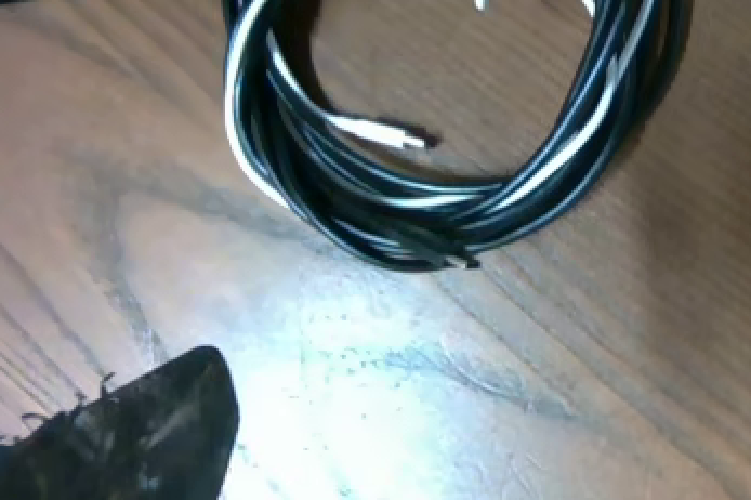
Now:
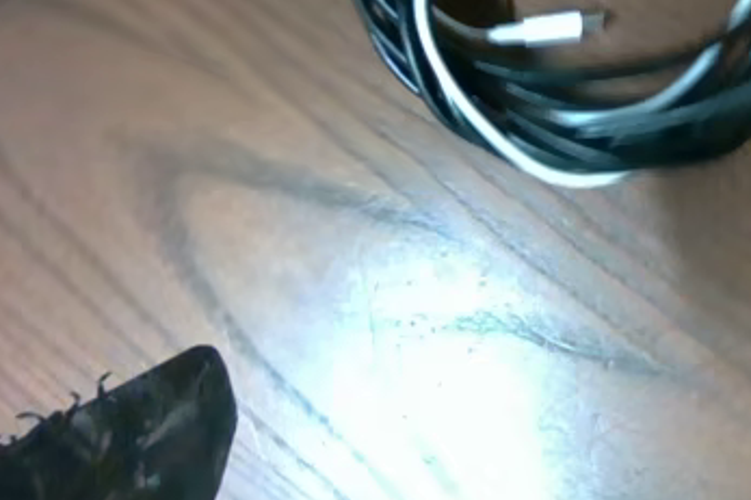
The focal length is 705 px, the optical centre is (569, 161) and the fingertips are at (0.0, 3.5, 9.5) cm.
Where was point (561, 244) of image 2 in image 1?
[493, 290]
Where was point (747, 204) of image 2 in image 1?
[664, 266]
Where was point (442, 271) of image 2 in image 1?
[377, 308]
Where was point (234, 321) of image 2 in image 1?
[162, 342]
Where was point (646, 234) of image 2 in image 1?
[571, 287]
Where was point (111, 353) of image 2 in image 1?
[25, 368]
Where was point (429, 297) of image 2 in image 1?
[362, 332]
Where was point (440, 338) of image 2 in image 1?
[368, 372]
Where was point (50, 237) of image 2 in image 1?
out of view
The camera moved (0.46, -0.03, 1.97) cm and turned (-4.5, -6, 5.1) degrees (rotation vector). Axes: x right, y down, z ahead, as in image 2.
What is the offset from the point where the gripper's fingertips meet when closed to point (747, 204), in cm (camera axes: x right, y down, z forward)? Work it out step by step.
Match in image 1: (664, 266)
Lens distortion: small
With the camera's turn undone = (664, 266) rotated by (4.5, 6, -5.1) degrees = (746, 199)
Shift in y = 199 - 204 = -5 px, too small to triangulate
Estimated depth ~ 20.2 cm
Right of the camera = (x - centre x) * depth / focal length = (747 - 569) * 20.2 / 705 = 5.1 cm
Down from the camera = (y - centre y) * depth / focal length = (204 - 161) * 20.2 / 705 = 1.2 cm
From the fingertips = (right, down, depth) - fingertips = (5.1, 1.2, 20.2) - (0.0, 3.5, 9.5) = (5.1, -2.3, 10.7) cm
Would closing now pinch that exact spot? no
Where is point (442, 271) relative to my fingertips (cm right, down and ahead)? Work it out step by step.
Match in image 1: (377, 308)
Lens distortion: small
With the camera's turn undone = (377, 308) rotated by (4.5, 6, -5.1) degrees = (467, 261)
Shift in x = 467 - 442 = 25 px
Pixels from centre = 467 - 569 = -102 px
Depth = (focal length * move right - pixels from centre * move ahead) / shift = (705 * 0.46 - (-102) * 1.97) / 25 = (324.3 - (-200.94)) / 25 = 525.24 / 25 = 21.0 cm
Right of the camera = (x - centre x) * depth / focal length = (442 - 569) * 21.0 / 705 = -3.8 cm
Down from the camera = (y - centre y) * depth / focal length = (271 - 161) * 21.0 / 705 = 3.3 cm
From the fingertips = (right, down, depth) - fingertips = (-3.8, 3.3, 21.0) - (0.0, 3.5, 9.5) = (-3.8, -0.2, 11.5) cm
Would closing now pinch that exact spot? no
